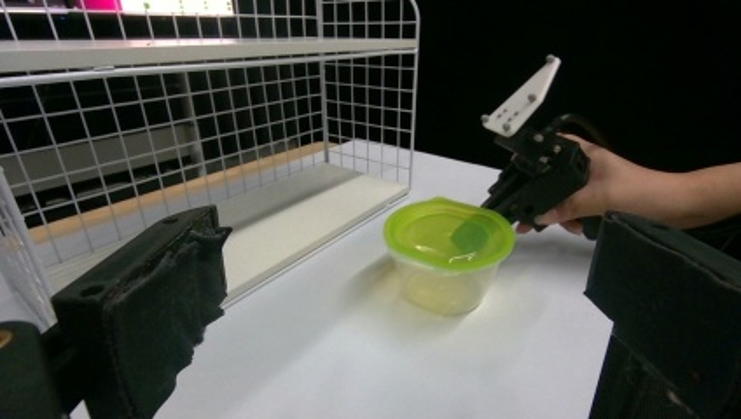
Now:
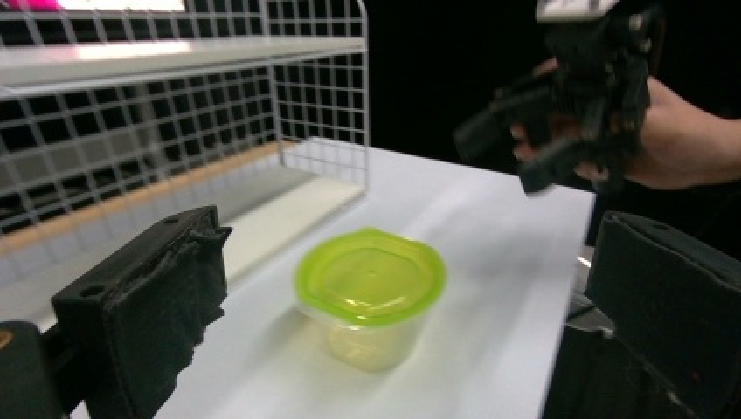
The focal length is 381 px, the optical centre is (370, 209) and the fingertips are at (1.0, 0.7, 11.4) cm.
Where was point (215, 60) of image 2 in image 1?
[267, 53]
